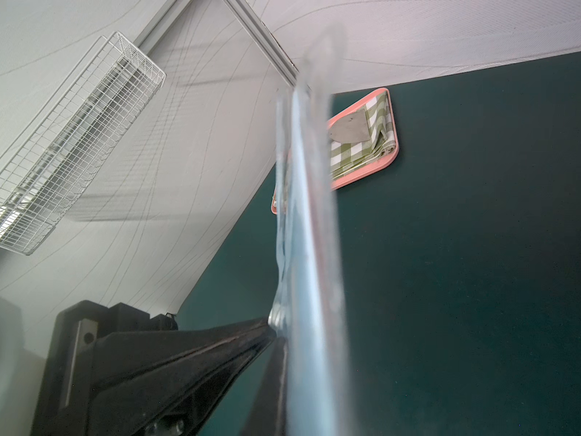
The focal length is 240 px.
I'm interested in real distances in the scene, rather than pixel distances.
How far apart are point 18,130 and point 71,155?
7.8cm

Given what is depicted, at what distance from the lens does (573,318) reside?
20.5cm

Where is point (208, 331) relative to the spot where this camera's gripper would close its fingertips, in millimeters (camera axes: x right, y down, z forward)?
(-38, -1, 17)

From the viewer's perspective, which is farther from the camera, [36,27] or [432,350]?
[36,27]

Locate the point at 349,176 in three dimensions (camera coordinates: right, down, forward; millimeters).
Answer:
(113, -74, 463)

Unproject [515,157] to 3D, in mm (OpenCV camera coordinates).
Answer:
(276, -69, 299)

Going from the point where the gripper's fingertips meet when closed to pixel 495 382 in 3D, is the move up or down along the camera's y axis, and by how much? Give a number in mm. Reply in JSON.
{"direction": "down", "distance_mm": 85}

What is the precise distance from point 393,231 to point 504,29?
1.102 ft

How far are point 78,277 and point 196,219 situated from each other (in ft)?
0.921

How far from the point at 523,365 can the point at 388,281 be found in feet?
0.455

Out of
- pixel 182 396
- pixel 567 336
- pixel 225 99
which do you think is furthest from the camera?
pixel 225 99

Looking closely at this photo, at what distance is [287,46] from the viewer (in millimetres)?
684

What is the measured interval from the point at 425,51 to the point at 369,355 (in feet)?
1.682

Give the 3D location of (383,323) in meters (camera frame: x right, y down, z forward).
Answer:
(0.114, 0.121, 0.302)

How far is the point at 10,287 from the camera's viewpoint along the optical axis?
0.503m

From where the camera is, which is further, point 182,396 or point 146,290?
point 146,290

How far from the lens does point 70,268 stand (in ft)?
1.789

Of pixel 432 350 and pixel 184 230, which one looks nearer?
pixel 432 350

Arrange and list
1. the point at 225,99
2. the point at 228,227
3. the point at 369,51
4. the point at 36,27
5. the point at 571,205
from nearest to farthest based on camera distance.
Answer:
the point at 571,205, the point at 36,27, the point at 369,51, the point at 225,99, the point at 228,227

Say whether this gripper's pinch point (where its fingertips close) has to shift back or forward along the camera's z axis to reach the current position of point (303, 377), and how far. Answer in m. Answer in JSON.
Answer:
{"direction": "back", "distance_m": 0.020}

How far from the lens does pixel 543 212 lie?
0.254 metres

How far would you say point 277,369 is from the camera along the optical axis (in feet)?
0.252

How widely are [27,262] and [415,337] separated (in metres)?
0.722

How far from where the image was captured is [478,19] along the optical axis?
37.8 cm

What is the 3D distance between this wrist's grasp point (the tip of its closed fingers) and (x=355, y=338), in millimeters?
253

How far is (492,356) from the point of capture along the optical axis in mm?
226

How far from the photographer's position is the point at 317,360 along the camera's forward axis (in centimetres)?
8.0
